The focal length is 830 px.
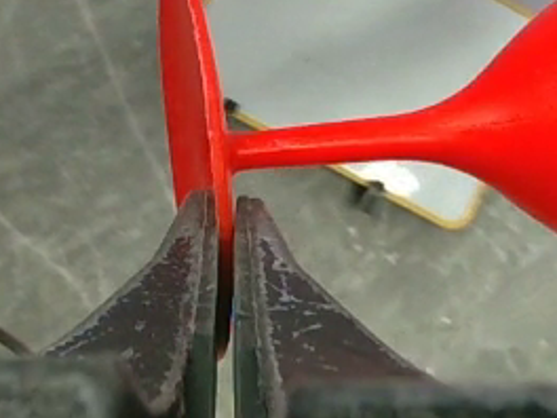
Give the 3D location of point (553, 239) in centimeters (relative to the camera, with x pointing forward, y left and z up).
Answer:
(81.9, -26.5, -2.8)

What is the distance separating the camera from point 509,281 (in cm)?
77.1

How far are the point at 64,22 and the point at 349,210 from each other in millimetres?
303

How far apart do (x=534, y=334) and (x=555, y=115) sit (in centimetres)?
62.6

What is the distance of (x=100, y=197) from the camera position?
647 millimetres

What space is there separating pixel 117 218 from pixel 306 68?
0.211 metres

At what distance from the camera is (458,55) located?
74.1cm

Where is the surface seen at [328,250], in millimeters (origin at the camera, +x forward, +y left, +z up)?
(708, -41, -33)

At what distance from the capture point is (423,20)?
0.734 meters

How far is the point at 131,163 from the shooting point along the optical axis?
0.673 metres

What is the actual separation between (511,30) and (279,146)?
65.0cm

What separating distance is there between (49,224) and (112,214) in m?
0.050

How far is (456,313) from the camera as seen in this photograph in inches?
28.71

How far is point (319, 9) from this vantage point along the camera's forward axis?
2.351 feet

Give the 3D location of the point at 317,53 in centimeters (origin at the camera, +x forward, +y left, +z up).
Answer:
(71.7, -3.4, 13.6)

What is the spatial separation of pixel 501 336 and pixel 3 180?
0.435 m

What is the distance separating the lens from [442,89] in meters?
0.739

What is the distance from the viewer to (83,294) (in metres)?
0.605
